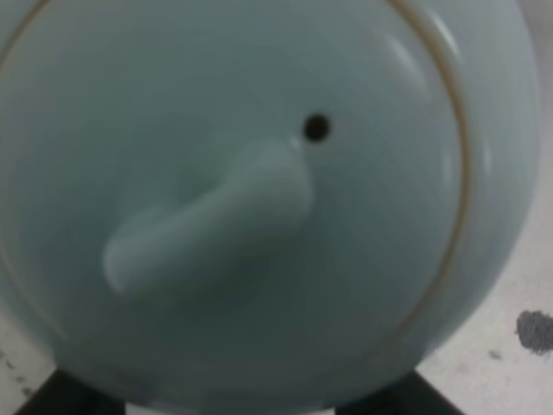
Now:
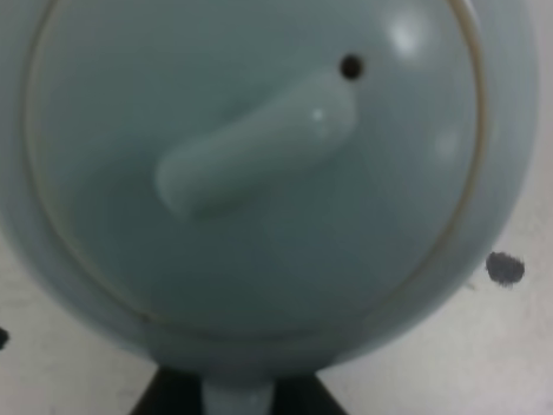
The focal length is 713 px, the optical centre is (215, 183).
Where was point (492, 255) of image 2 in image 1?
[524, 315]
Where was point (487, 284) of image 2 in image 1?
[517, 352]
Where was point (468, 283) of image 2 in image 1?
[492, 351]
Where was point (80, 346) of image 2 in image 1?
out of view
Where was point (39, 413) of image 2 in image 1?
out of view
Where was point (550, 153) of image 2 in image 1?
out of view
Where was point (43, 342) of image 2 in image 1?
out of view
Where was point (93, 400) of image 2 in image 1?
out of view
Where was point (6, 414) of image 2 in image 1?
out of view
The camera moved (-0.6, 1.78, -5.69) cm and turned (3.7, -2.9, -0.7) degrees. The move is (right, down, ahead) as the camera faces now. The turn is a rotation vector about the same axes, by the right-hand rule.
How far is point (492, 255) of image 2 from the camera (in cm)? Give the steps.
Same point in image 1: (524, 315)
Lens distortion: small
Corrected for the turn = (524, 315) rotated by (-3.7, 2.9, 0.7) degrees = (571, 371)
Shift in y = 371 − 255 = 116 px
Pixels from centre = 371 − 183 = 188 px
Depth = (focal length × move down − pixels from centre × move ahead) / shift = (713 × 1.78 − 188 × (-5.69)) / 116 = (1269.14 − (-1069.72)) / 116 = 2338.86 / 116 = 20.2 cm
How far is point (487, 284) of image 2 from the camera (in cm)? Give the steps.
Same point in image 1: (517, 352)
Lens distortion: small
Corrected for the turn = (517, 352) rotated by (-3.7, 2.9, 0.7) degrees = (564, 410)
Shift in y = 410 − 284 = 126 px
Pixels from centre = 410 − 183 = 227 px
Depth = (focal length × move down − pixels from centre × move ahead) / shift = (713 × 1.78 − 227 × (-5.69)) / 126 = (1269.14 − (-1291.63)) / 126 = 2560.77 / 126 = 20.3 cm
